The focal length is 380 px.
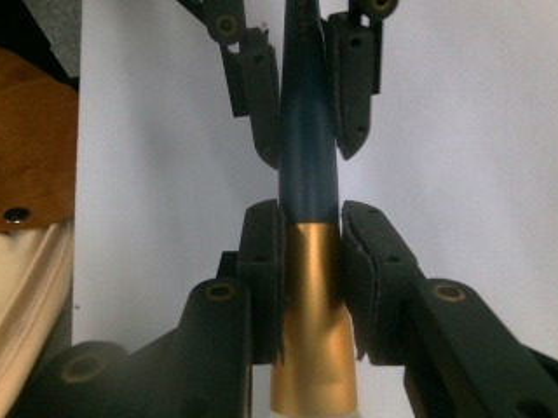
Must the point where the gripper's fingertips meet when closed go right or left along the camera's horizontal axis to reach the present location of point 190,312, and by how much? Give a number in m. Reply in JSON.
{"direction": "left", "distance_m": 0.022}

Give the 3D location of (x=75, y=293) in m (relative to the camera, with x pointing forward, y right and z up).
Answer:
(0.179, -0.097, -0.040)

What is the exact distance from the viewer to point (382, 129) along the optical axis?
0.619 ft

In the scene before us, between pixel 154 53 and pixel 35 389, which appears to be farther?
pixel 154 53

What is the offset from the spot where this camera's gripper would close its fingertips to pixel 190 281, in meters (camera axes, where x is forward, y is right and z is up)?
(0.065, -0.049, -0.028)

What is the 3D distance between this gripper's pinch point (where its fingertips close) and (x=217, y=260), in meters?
0.078

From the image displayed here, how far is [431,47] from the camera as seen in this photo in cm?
19.8

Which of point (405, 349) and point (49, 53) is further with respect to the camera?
point (49, 53)

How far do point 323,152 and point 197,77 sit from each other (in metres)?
0.135

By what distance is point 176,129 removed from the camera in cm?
19.7

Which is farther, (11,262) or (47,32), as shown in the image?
(47,32)

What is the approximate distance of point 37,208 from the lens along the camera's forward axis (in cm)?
25.0

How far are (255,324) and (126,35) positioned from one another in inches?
8.07

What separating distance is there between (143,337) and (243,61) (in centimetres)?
13.1

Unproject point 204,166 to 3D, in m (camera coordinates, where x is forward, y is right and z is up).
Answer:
(0.191, -0.037, 0.022)

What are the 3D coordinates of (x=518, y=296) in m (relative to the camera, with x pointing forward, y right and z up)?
(0.165, 0.105, -0.038)

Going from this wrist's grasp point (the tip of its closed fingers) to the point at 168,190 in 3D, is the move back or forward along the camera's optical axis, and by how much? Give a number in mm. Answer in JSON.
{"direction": "forward", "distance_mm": 77}

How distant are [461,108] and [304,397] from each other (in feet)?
0.538

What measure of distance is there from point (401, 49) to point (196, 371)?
19.8 cm

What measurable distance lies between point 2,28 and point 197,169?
0.984ft

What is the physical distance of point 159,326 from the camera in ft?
0.568

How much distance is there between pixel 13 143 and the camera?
26.0cm

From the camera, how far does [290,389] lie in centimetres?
8.3

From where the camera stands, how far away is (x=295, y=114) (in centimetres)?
9.7

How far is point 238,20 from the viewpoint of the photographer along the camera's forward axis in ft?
0.340

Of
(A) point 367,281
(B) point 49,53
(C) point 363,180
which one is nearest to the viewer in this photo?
(A) point 367,281

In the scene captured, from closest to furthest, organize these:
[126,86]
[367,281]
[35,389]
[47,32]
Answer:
1. [35,389]
2. [367,281]
3. [126,86]
4. [47,32]
